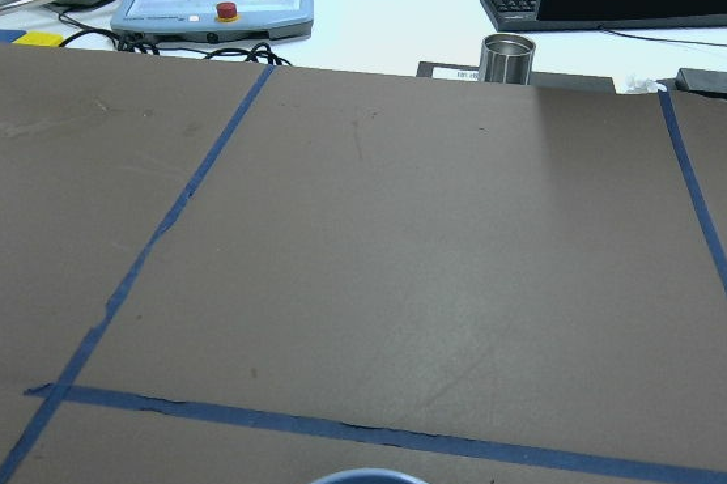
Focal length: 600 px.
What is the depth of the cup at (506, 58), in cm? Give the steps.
Physical size ≈ 5.3 cm
Edges: (480, 55), (531, 61)
Size in the image = sqrt((531 - 480)^2 + (61 - 55)^2) = 51 px
Depth = focal length * physical size / size in the image = 600 * 5.3 / 51 = 62.4 cm
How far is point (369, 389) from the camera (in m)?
0.341
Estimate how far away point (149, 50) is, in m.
0.858
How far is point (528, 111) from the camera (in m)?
0.573
